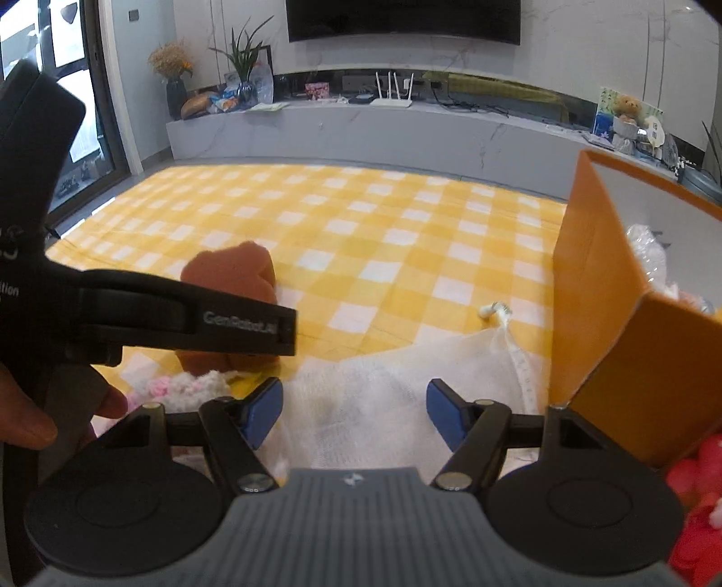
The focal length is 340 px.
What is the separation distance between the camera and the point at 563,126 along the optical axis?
4.027 ft

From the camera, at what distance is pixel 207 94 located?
5.615ft

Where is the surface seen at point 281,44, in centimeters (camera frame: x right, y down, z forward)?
(-42.4, -149.4, 145.6)

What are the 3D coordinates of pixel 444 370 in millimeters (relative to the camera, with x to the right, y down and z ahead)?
(46, 32, 170)

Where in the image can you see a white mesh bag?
(384, 389)

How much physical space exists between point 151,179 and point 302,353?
57.3 cm

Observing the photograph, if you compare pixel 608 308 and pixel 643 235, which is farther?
pixel 643 235

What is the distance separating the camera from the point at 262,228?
341mm

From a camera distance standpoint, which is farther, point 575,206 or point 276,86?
point 276,86

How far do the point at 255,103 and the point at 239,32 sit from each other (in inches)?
20.64

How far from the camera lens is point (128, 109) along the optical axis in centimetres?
166.2

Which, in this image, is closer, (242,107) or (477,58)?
(477,58)

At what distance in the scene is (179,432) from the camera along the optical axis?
77mm

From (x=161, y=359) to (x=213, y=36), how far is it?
2324mm

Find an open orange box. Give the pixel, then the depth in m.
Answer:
(596, 289), 0.142 m

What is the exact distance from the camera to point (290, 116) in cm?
154.2

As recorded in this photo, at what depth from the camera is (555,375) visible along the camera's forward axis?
17.8cm

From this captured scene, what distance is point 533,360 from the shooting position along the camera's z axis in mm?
200

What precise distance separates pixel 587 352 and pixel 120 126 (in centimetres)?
269.0
